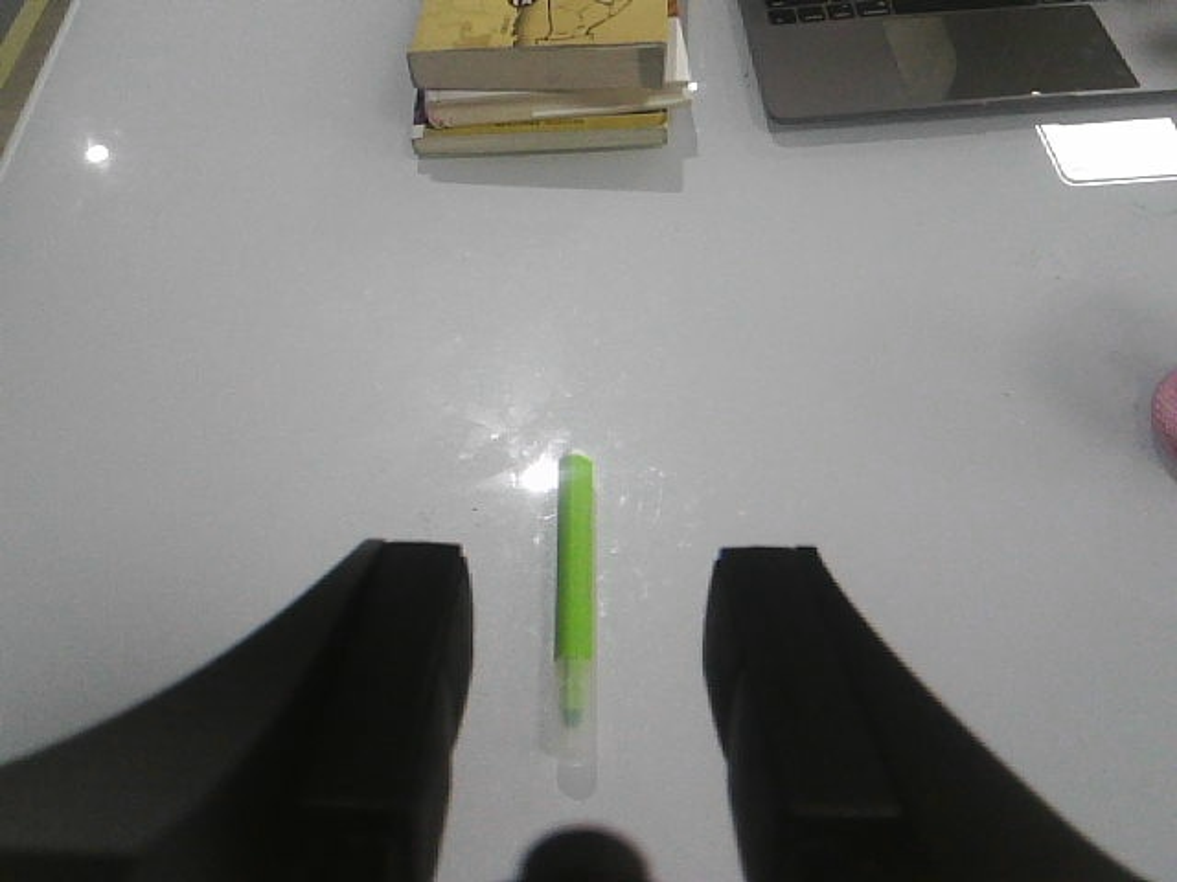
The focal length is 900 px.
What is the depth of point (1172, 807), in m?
0.329
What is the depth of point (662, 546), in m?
0.397
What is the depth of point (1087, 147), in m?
0.526
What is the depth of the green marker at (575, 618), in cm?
37.8
